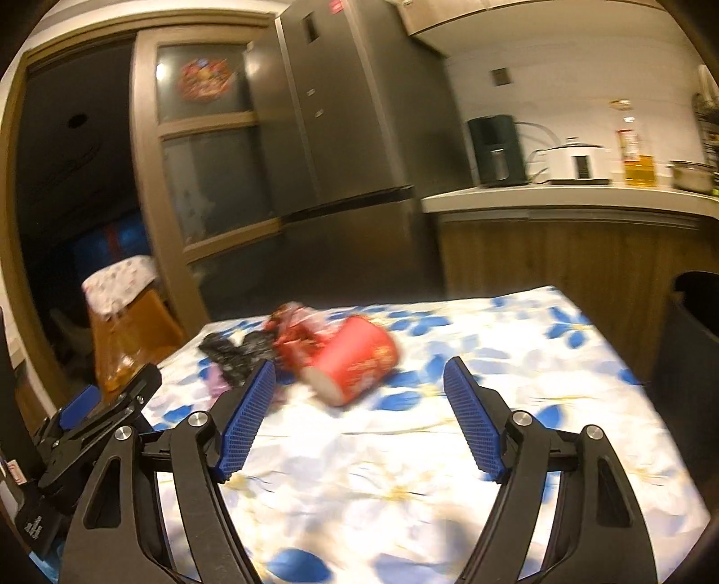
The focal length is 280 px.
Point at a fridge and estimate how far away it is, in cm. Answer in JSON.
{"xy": [360, 124], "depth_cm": 76.3}
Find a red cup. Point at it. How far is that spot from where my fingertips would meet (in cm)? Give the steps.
Where the fingertips would meet: pixel (360, 370), depth ≈ 12.9 cm
Red cup: pixel (363, 351), depth ≈ 26.6 cm
Forward = object depth − fingertip depth = 26.6 − 12.9 = 13.7 cm
Right of the fingertips ≈ 0.4 cm
Down from the fingertips ≈ 2.0 cm
Distance = √(forward² + right² + down²) = √(13.7² + 0.4² + 2.0²) = 13.9 cm
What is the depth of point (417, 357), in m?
0.31
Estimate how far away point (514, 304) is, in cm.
40.6
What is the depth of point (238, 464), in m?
0.07
